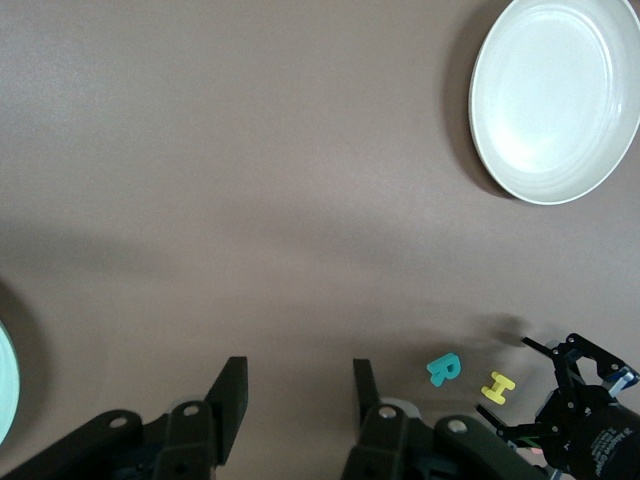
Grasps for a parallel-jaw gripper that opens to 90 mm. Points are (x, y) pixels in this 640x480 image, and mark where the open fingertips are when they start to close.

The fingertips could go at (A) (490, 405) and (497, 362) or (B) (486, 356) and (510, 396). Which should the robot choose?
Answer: B

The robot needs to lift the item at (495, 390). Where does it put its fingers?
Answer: [[479, 374], [507, 393]]

